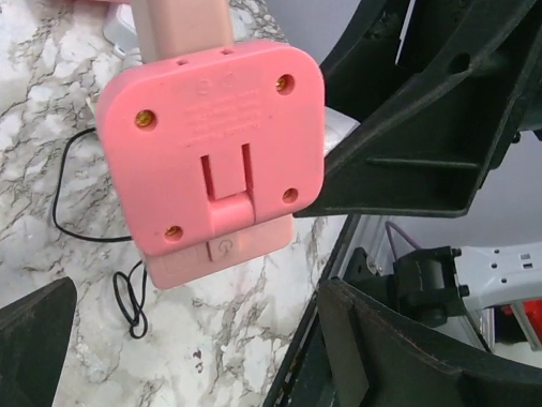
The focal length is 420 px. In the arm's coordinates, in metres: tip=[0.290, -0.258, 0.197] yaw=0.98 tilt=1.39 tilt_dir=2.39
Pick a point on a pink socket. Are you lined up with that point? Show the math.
Pink socket: pixel (211, 134)
Where the gripper would land if it went straight down: (17, 356)
Offset right in the image: about -0.029 m (measured parallel to the ground, though from here the point appears right of the landing spot)
Offset up in the image: about 0.030 m
Image right, in the arm's axes = (cos(yaw), sin(yaw)) = (cos(0.98), sin(0.98)) = (0.557, 0.830)
Image up, in the arm's axes = (-sin(yaw), cos(yaw)) = (-0.830, 0.557)
Move = offset right * image right + offset up * image up = -0.029 * (0.557, 0.830) + 0.030 * (-0.830, 0.557) = (-0.041, -0.007) m
New position = tip + move = (0.290, -0.258) + (-0.041, -0.007) = (0.249, -0.265) m
Length of the move = sqrt((-0.041)^2 + (-0.007)^2) = 0.042 m
Lined up (within 0.02 m)? 0.042 >= 0.02, so no
